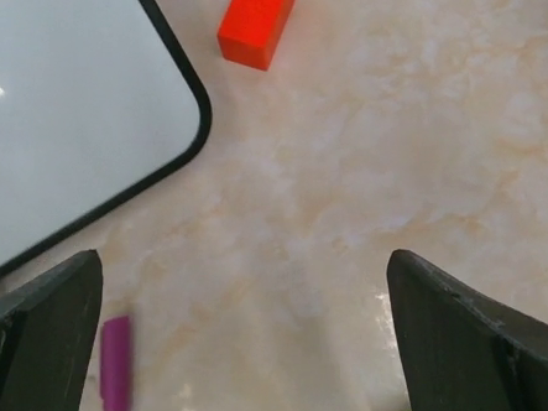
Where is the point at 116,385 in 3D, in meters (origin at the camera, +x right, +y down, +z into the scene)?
(-0.070, 0.079, 0.236)

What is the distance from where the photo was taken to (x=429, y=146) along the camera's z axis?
0.873 ft

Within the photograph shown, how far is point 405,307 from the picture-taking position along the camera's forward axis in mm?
137

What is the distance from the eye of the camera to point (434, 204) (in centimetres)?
25.9

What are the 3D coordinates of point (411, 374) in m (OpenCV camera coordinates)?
(0.033, 0.040, 0.129)

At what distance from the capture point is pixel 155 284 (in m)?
0.26

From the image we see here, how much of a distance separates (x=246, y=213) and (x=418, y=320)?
147mm

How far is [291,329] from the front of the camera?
24.9 centimetres

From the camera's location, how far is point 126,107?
22.1cm

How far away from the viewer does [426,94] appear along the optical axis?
27.2 centimetres

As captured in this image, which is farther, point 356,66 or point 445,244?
point 356,66

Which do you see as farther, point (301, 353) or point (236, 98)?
point (236, 98)

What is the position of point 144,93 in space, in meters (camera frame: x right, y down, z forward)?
(-0.054, -0.047, 0.221)

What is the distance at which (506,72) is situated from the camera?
0.897 feet

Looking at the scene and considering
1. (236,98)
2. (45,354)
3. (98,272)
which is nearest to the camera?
(45,354)

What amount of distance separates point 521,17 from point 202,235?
201mm

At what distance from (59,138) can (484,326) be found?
0.18 m

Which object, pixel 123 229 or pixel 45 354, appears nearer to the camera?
pixel 45 354

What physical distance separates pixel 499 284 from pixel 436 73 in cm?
10.9

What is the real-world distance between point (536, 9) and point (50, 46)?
0.795ft

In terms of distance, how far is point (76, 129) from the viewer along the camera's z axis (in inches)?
8.57

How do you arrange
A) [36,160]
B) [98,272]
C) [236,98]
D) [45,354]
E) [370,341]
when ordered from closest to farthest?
[45,354]
[98,272]
[36,160]
[370,341]
[236,98]

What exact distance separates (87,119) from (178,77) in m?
0.04
